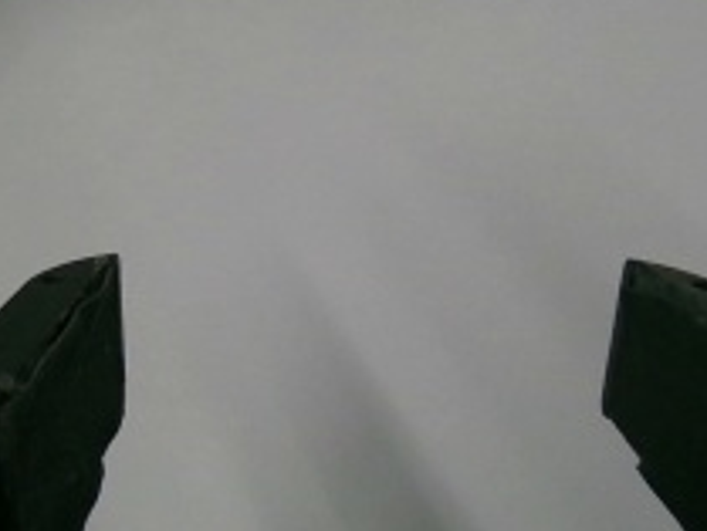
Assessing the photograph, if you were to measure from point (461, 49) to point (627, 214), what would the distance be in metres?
0.080

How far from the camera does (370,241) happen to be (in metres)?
0.201

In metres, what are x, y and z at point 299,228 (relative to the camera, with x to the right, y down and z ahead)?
(-0.016, -0.011, 0.207)

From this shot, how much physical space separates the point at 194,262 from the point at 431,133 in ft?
0.260

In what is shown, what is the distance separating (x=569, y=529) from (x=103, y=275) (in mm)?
111

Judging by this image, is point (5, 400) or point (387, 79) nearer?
point (5, 400)

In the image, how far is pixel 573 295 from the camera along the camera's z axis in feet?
0.607

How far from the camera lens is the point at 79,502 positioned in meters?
0.082

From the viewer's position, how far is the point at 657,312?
0.307 ft

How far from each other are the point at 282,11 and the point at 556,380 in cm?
16.5

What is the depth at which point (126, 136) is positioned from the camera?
9.30 inches

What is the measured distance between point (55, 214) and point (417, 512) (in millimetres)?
140

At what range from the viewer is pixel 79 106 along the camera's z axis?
0.248m

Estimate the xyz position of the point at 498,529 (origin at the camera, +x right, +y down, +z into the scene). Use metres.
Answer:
(0.030, 0.055, 0.156)

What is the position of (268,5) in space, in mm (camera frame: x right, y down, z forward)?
(-31, -96, 266)

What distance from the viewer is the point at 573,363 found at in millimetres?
175

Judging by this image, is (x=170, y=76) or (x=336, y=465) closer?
(x=336, y=465)

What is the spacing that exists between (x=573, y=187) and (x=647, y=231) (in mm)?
22

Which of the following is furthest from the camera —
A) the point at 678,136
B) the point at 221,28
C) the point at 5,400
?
the point at 221,28

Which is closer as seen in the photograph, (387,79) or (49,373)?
(49,373)

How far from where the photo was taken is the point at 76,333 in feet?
0.265

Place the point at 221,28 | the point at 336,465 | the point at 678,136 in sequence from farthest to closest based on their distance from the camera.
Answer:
the point at 221,28 > the point at 678,136 > the point at 336,465

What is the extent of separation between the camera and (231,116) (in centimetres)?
23.5
